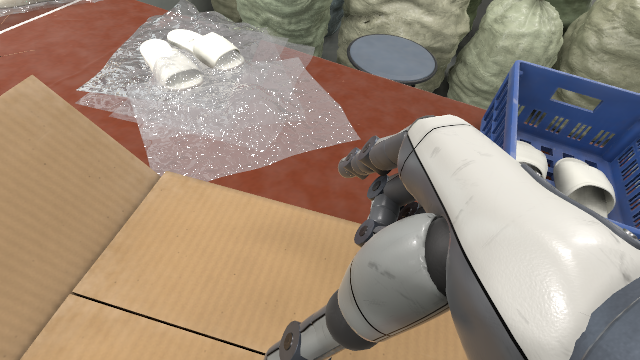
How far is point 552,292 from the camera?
65 mm

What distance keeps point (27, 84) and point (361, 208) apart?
501 mm

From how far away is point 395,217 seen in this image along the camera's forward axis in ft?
0.57

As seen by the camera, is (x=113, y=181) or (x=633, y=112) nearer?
(x=113, y=181)

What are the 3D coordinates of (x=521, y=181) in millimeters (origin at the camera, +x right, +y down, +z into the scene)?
(53, 0, 92)

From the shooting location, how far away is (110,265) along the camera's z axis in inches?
11.44

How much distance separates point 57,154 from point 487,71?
1.81 m

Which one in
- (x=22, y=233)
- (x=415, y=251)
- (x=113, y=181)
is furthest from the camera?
(x=113, y=181)

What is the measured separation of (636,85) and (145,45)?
6.498 feet

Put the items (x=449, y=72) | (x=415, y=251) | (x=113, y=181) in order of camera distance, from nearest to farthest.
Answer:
(x=415, y=251), (x=113, y=181), (x=449, y=72)

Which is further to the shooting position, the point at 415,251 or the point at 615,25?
the point at 615,25

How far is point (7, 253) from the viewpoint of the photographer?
0.26 metres

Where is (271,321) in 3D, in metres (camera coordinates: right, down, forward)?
(-0.038, 0.111, 0.274)

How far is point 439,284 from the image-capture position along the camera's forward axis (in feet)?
0.31

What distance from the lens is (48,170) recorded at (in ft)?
0.94

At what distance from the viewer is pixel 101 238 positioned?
304mm

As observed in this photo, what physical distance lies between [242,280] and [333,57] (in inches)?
81.78

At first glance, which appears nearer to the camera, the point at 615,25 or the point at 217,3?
the point at 615,25

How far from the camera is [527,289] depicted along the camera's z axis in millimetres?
68

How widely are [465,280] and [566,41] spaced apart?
221.5 cm

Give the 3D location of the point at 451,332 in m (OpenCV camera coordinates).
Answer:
(0.107, 0.124, 0.284)

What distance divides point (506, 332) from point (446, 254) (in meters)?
0.03

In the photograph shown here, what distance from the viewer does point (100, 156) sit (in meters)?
0.32
